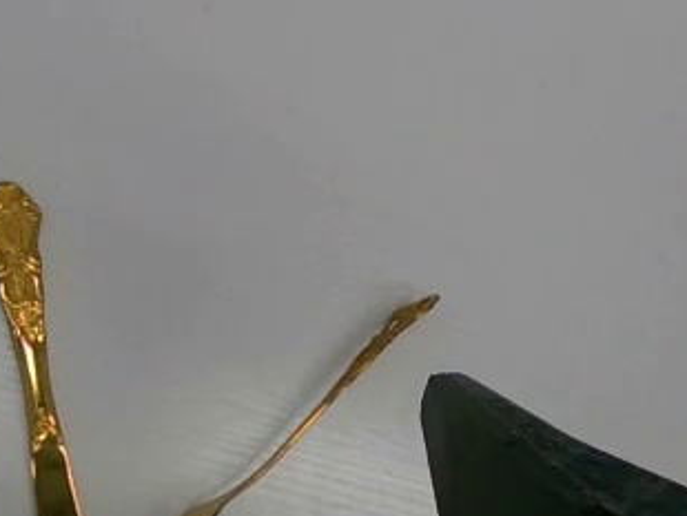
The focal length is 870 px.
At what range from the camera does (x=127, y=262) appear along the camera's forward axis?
360mm

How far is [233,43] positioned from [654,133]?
0.241 meters

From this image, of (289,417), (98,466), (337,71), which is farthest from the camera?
(337,71)

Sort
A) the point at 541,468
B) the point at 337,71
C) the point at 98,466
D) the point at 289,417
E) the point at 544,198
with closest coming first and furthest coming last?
the point at 541,468, the point at 98,466, the point at 289,417, the point at 337,71, the point at 544,198

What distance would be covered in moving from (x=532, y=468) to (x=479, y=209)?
13.53 inches

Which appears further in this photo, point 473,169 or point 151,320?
point 473,169

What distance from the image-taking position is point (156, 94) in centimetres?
38.1

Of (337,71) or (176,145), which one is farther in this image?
(337,71)

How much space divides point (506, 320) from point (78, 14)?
24.6 centimetres

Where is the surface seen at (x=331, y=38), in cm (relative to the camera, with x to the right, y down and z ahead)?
(-0.7, -10.5, 42.5)

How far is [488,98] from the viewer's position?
17.99 inches

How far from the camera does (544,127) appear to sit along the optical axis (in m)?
0.468

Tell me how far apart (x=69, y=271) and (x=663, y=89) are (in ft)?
1.127

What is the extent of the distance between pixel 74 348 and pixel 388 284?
0.489 ft

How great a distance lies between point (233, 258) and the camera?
1.249 ft

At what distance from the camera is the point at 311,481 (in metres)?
0.376

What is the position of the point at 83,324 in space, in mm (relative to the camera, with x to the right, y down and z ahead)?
(-107, 27, 347)

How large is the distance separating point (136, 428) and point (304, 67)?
0.186m

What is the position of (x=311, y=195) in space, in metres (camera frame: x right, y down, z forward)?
(-0.016, -0.028, 0.403)

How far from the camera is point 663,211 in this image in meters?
0.492

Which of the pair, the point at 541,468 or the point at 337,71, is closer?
the point at 541,468

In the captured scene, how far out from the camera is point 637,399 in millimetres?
460

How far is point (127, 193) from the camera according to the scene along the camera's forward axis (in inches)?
14.41
